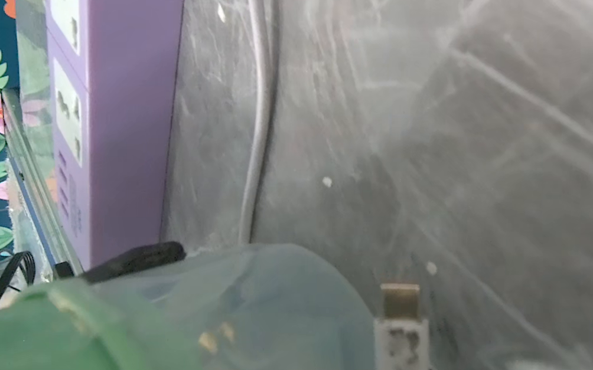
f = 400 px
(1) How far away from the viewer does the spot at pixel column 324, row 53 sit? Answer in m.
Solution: 0.11
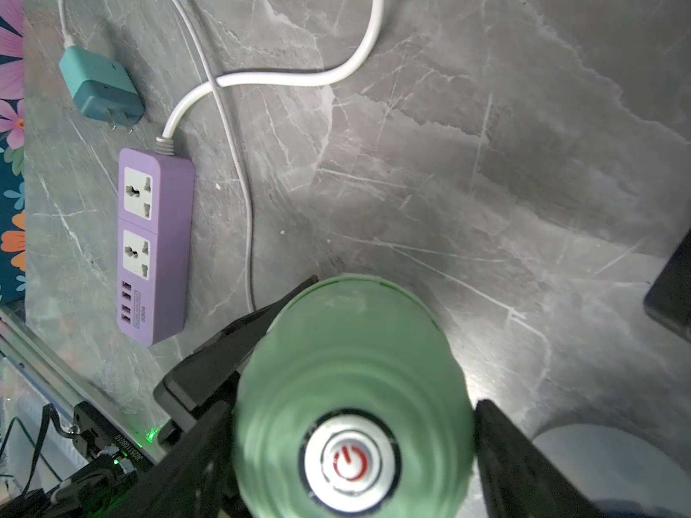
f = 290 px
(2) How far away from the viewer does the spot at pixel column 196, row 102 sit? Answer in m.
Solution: 0.23
